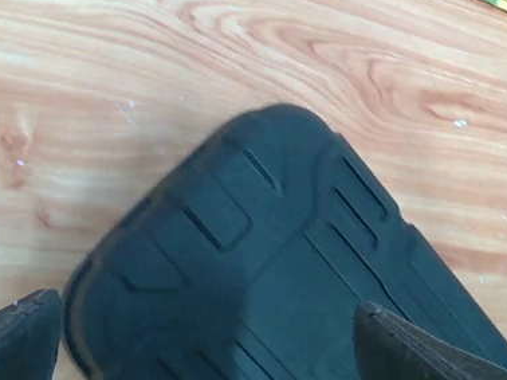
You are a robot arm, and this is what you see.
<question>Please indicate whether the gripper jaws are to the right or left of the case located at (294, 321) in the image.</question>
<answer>left</answer>
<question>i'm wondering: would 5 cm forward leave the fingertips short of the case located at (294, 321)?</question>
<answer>No</answer>
